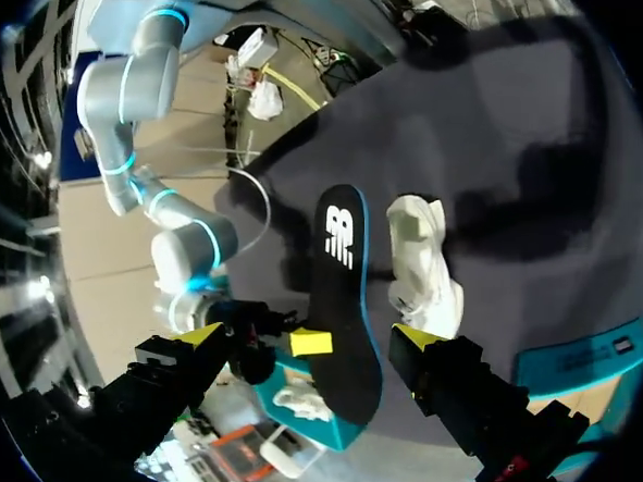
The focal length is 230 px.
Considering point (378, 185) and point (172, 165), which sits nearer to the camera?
point (378, 185)

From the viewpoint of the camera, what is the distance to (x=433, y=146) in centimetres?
37.7

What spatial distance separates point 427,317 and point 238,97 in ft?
9.411

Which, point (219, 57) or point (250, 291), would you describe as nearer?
point (250, 291)

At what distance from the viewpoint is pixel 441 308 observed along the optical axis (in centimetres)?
34.3

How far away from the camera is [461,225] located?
0.365m

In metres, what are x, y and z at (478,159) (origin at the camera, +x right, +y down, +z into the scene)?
(0.283, -0.145, 0.324)

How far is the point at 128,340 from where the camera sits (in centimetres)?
138.9

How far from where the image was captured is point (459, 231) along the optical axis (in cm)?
36.9

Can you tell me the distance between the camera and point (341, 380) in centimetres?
20.7

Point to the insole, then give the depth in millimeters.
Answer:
(345,291), 204 millimeters

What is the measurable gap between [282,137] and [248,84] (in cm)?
195.7

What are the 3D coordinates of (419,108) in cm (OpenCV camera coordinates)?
(20.0, -26.5, 37.7)

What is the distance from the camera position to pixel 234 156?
7.492 feet

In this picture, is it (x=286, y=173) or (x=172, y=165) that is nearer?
(x=286, y=173)

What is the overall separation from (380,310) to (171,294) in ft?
1.437

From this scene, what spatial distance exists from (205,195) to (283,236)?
1.800 metres

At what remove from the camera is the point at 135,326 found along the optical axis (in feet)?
4.783
